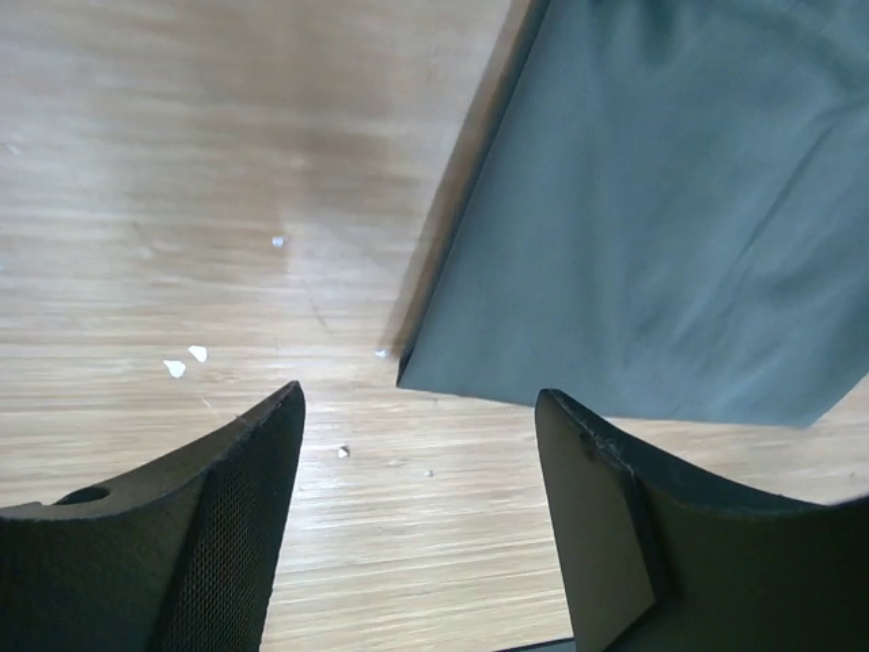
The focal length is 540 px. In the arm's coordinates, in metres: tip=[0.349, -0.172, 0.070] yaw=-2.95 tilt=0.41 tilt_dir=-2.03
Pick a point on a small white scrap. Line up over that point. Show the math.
Small white scrap: pixel (177, 367)
Spot straight below the gripper: (386, 301)
Error right in the image ≈ -0.076 m
Error up in the image ≈ -0.018 m
Image right, in the arm's axes = (cos(yaw), sin(yaw)) = (cos(-2.95), sin(-2.95)) = (-0.982, -0.190)
Image up, in the arm's axes = (-sin(yaw), cos(yaw)) = (0.190, -0.982)
Move = error right × image right + error up × image up = -0.076 × (-0.982, -0.190) + (-0.018) × (0.190, -0.982) = (0.071, 0.032) m
Goal = tip + move = (0.349, -0.172) + (0.071, 0.032) = (0.420, -0.140) m
Distance to move = √(0.071² + 0.032²) = 0.078 m
Lined up to begin with (within 0.02 m)? 0.078 ≥ 0.02, so no
